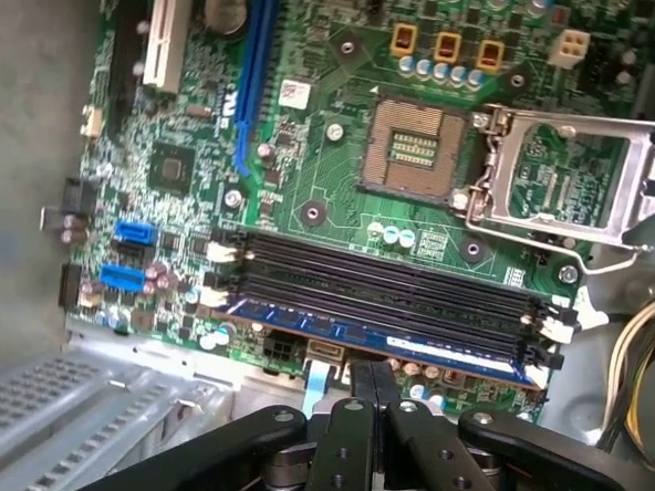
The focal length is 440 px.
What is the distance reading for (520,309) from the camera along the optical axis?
19.2cm

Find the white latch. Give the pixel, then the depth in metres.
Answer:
(554,332), 0.180 metres

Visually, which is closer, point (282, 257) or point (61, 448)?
point (61, 448)

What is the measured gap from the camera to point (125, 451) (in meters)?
0.166

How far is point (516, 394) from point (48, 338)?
236mm

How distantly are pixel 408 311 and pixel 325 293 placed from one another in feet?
0.128

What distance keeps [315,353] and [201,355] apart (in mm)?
70

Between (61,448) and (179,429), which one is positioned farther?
(179,429)

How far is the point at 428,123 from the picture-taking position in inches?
7.60

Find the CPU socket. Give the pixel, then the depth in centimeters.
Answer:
[411,146], 19.5 centimeters

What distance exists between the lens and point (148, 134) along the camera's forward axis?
0.701ft

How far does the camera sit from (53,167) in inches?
8.17

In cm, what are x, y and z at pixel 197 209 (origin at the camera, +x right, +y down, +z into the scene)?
(-6.3, -1.7, 21.5)

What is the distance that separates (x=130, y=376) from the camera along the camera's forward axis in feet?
0.729

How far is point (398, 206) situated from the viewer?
20.0 cm

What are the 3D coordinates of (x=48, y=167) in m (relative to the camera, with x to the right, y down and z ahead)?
(-0.129, -0.036, 0.204)

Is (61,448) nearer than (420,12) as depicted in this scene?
Yes

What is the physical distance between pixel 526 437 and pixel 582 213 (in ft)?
0.415

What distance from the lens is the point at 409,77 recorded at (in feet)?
0.631

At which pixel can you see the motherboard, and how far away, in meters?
(318, 185), 0.204 meters
